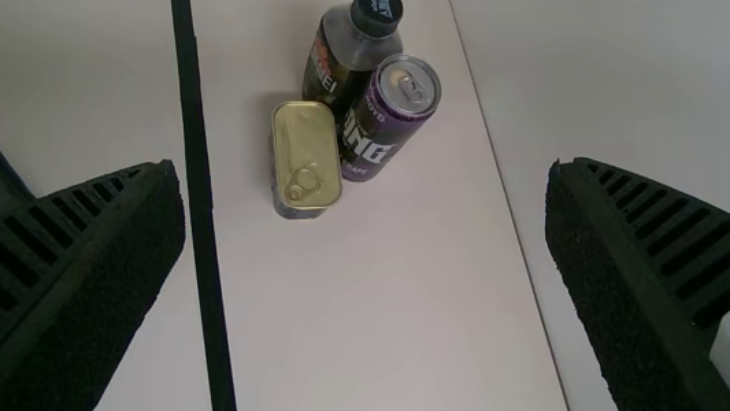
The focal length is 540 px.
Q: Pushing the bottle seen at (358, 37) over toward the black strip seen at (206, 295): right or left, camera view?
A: Left.
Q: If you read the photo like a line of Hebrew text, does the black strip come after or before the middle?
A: After.
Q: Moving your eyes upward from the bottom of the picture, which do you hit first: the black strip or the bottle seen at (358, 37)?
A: The black strip.
